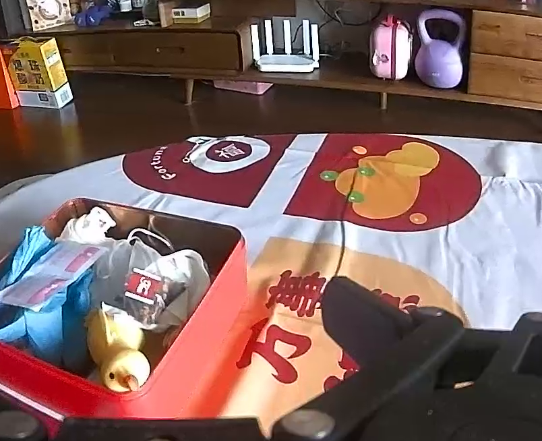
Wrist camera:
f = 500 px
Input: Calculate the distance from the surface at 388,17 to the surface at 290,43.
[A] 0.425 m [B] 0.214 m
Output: A
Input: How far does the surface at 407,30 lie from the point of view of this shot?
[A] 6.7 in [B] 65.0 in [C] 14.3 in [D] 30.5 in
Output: B
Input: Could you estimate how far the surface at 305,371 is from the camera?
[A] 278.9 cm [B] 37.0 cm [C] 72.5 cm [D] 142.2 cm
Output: B
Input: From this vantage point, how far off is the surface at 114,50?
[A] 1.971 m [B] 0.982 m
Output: A
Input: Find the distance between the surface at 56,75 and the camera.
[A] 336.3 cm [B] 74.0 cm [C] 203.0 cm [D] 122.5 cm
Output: C
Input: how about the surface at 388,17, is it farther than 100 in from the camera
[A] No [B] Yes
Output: A
